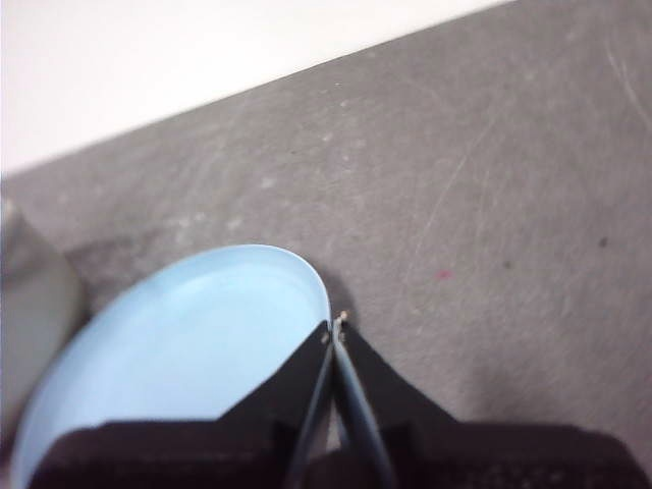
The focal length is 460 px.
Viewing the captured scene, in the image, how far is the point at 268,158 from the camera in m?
0.509

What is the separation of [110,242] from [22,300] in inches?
7.68

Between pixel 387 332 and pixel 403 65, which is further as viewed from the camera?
pixel 403 65

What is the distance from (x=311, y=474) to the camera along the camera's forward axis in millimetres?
83

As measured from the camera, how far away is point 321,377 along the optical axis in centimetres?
9.7

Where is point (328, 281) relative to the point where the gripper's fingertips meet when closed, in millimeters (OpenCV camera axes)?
(-4, 1, 184)

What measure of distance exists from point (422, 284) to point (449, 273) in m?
0.018

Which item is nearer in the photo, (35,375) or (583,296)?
(583,296)

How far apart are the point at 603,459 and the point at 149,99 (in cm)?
83.1

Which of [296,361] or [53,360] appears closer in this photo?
[296,361]

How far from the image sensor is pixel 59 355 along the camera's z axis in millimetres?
316

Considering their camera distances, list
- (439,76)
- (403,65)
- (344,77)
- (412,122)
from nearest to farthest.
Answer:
(412,122) < (439,76) < (403,65) < (344,77)

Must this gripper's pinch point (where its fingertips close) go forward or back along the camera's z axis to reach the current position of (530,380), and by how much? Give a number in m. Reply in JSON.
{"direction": "forward", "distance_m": 0.082}

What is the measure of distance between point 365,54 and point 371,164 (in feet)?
1.063

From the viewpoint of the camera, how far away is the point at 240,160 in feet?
1.742

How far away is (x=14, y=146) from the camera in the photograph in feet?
2.696

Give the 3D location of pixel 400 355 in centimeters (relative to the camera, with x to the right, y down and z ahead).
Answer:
(3.7, 6.1, 25.2)

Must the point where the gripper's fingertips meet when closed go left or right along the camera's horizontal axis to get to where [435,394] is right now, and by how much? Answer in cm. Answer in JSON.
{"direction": "right", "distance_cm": 5.0}

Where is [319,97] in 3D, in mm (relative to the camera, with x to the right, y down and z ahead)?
(-19, -191, 600)

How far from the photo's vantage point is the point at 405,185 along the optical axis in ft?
1.223

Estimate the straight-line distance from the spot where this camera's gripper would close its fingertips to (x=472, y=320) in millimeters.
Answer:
142

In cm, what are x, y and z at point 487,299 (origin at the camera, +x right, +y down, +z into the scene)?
(8.7, 3.2, 26.0)

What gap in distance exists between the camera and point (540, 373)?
0.217 meters

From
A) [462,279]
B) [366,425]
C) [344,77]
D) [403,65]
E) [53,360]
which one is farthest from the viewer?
[344,77]

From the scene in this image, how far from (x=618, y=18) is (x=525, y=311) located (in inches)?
15.74

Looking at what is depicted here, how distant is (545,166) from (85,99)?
738mm

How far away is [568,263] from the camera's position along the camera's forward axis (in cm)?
25.9
